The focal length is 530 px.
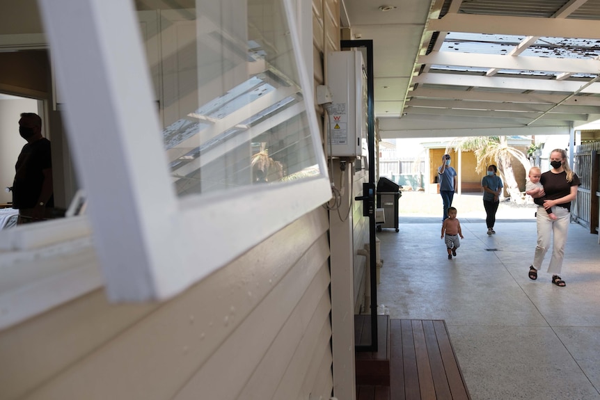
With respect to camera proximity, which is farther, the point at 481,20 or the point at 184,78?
the point at 481,20

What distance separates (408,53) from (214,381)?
589 centimetres

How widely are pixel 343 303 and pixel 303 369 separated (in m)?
1.08

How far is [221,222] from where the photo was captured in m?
0.54

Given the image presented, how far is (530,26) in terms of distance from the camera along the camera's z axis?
214 inches

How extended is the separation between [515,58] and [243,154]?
7.06m

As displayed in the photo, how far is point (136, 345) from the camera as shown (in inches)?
29.5

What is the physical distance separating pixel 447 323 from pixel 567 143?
47.3ft

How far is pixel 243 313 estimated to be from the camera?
1.22 meters

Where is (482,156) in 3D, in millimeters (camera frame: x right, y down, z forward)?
(8465, -2032, 24406)

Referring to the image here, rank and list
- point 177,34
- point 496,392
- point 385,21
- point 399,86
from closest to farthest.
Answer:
point 177,34, point 496,392, point 385,21, point 399,86

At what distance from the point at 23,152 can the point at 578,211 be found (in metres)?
13.1

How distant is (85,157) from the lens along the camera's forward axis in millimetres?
407

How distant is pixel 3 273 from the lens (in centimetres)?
48

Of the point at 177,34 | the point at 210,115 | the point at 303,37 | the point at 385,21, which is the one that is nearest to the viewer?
the point at 210,115

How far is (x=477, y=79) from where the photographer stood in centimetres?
855

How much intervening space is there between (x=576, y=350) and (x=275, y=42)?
4.13 meters

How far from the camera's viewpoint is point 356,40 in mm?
3543

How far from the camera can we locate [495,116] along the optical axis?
12.5 meters

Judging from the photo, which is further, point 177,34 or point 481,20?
point 481,20

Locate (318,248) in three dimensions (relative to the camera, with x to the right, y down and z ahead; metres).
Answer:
(0.09, 0.24, 2.58)

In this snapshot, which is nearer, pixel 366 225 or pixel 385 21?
pixel 385 21

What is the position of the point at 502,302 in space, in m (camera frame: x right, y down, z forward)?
(2.29, 1.15, 5.94)
